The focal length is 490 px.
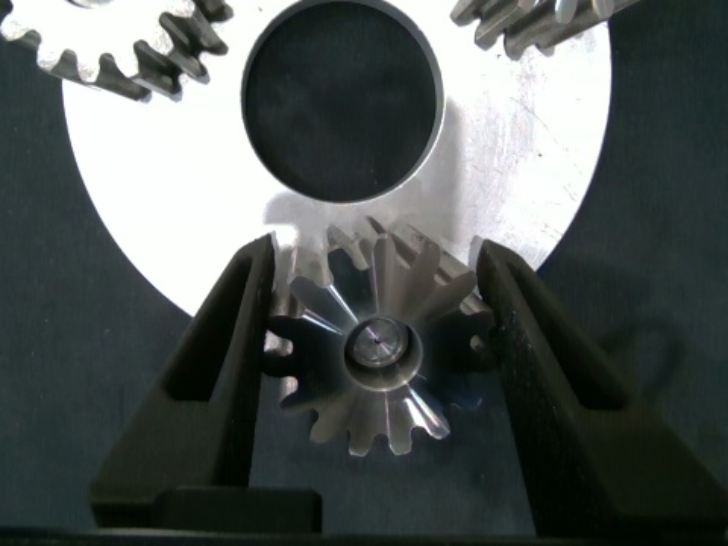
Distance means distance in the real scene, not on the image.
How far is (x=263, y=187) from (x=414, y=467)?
3.94 inches

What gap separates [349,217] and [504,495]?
0.350 feet

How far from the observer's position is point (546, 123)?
13.2 centimetres

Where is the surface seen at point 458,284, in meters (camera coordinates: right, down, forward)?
(0.020, 0.002, 0.106)

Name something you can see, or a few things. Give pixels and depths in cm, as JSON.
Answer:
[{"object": "larger gear", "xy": [370, 357], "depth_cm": 11.0}, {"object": "round silver plate", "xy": [514, 167], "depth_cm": 13.3}]

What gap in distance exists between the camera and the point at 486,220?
13.5 cm

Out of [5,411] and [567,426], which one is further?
[5,411]

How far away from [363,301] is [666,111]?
105 millimetres

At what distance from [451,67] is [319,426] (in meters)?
0.094

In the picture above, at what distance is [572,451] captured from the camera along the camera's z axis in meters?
0.077

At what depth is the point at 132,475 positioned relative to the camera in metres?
0.065

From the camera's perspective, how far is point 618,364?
158 millimetres

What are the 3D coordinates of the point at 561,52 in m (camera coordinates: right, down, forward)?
(0.050, -0.056, 0.128)

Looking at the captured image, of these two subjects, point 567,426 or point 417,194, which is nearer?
point 567,426

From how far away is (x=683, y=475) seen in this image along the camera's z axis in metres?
0.071

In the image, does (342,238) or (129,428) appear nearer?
(129,428)

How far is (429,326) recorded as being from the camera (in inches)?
4.14

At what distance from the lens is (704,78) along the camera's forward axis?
0.141m
